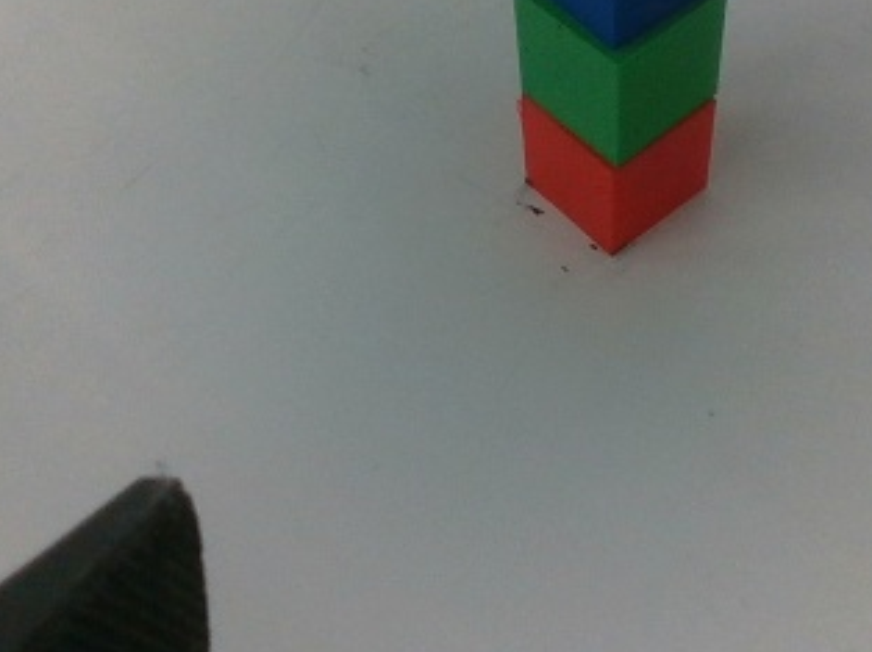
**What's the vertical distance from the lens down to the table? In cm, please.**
39.2 cm

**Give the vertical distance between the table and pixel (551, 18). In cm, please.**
10.2 cm

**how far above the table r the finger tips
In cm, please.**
27.6 cm

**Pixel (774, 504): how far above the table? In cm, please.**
0.0 cm

